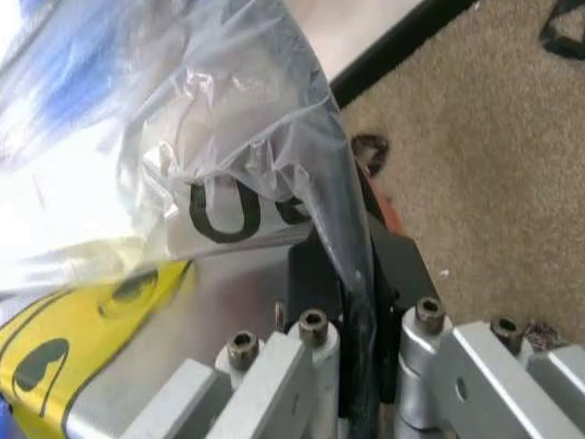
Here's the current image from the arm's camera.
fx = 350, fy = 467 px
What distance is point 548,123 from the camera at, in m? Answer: 0.369 meters
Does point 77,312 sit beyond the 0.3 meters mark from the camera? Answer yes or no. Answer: no
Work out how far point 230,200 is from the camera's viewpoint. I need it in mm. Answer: 124 millimeters
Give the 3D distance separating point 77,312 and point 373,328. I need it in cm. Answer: 11.1 centimeters
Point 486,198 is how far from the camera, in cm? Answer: 40.1 centimeters
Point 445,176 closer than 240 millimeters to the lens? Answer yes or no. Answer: no
